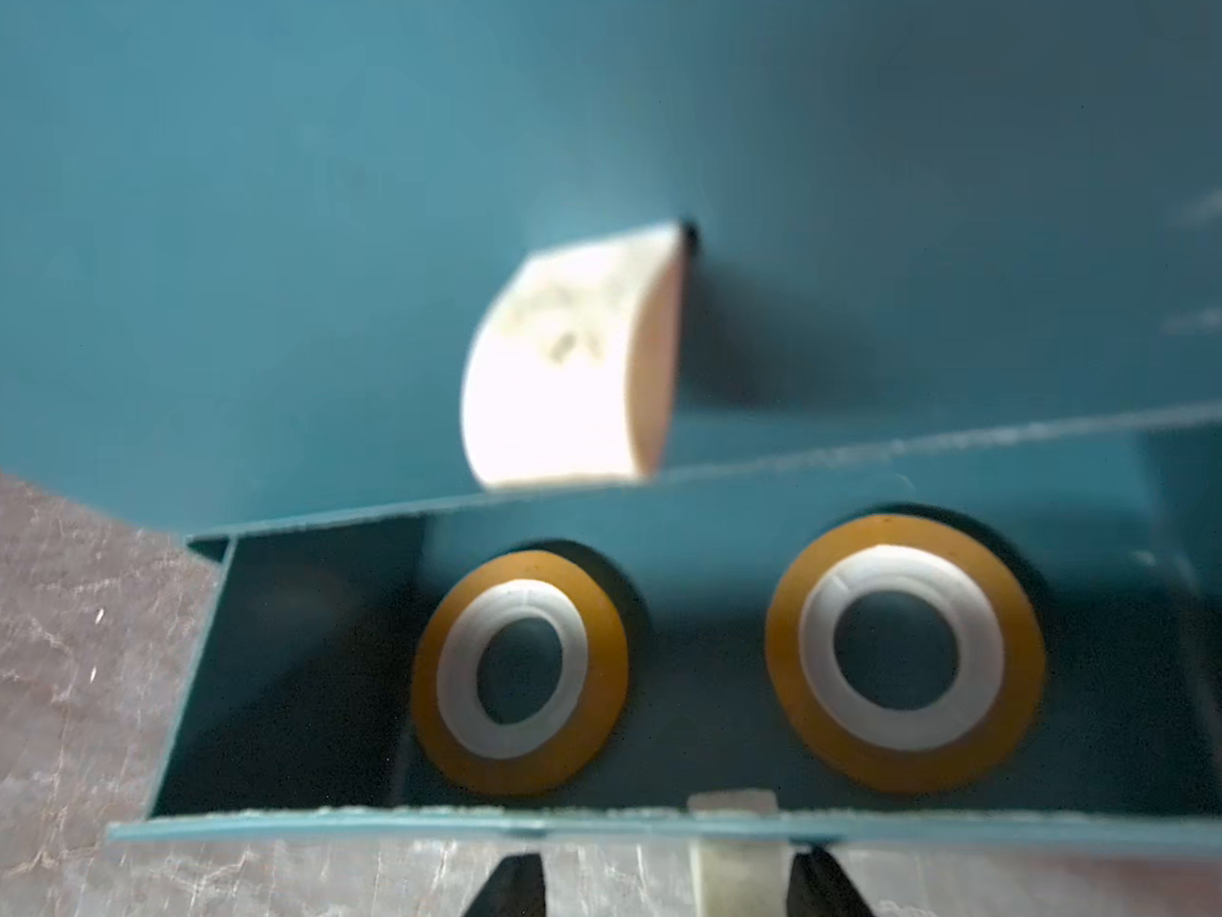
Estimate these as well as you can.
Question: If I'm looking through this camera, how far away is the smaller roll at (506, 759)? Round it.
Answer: Approximately 14 centimeters.

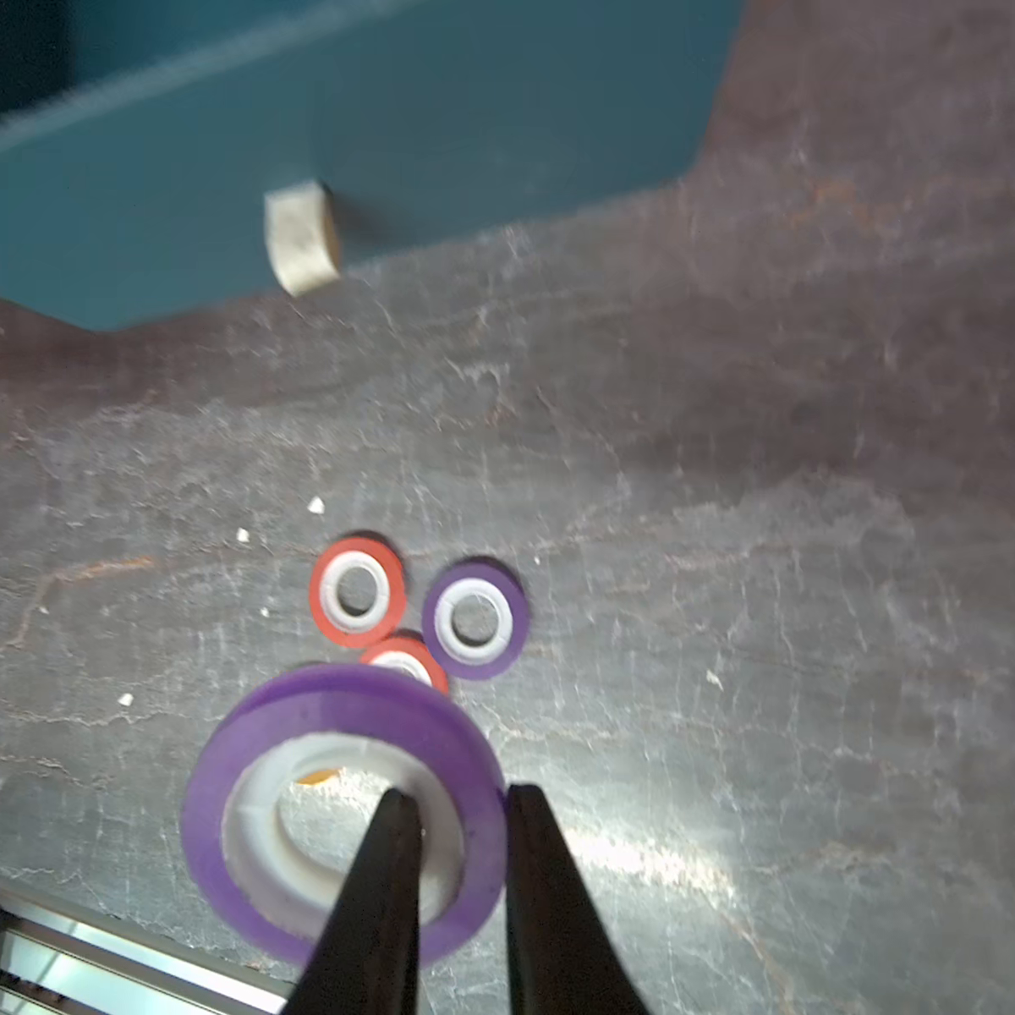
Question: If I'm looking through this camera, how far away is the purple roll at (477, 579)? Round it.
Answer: Approximately 29 centimeters.

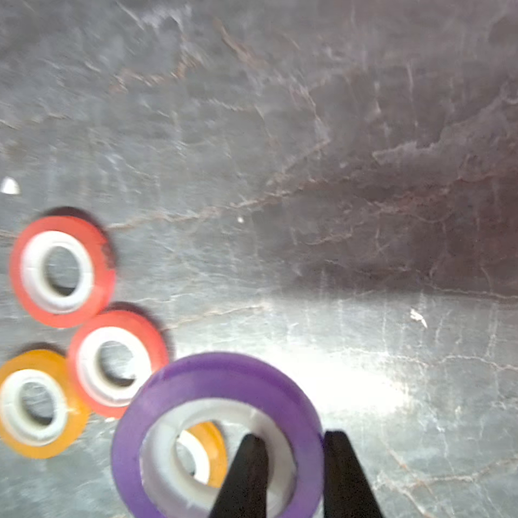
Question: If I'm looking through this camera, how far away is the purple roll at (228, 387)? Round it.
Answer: Approximately 9 centimeters.

